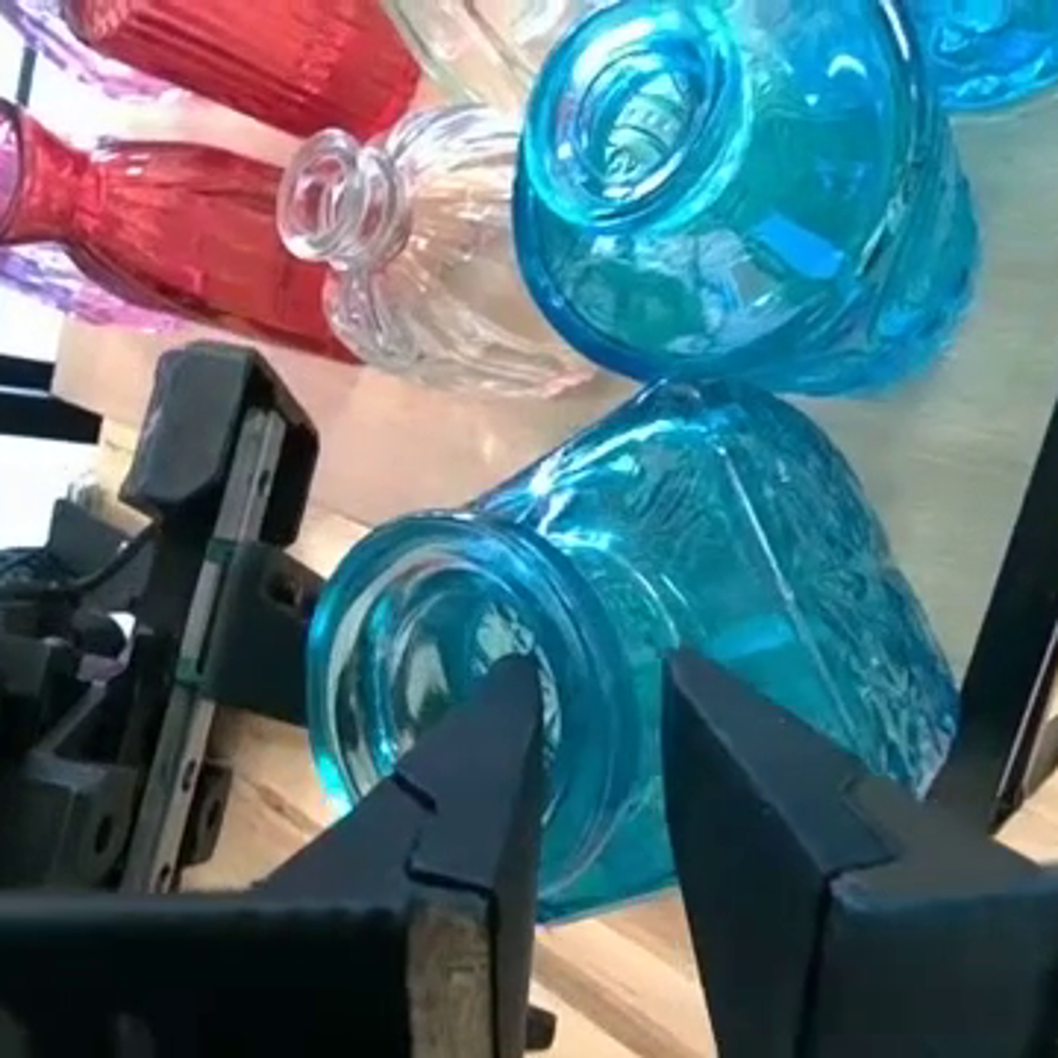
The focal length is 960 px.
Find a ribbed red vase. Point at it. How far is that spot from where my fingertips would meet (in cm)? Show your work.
Where the fingertips would meet: pixel (601, 692), depth: about 10.9 cm
Ribbed red vase: pixel (154, 210), depth: about 25.4 cm
Ahead = object depth - fingertip depth = 25.4 - 10.9 = 14.5 cm
Right of the fingertips: about -10.5 cm
Down from the fingertips: about -10.4 cm
Distance = sqrt(ahead^2 + right^2 + down^2) = sqrt(14.5^2 + (-10.5)^2 + (-10.4)^2) = 20.7 cm
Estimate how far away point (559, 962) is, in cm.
42.6
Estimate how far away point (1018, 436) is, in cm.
18.8
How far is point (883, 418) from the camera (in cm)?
20.4
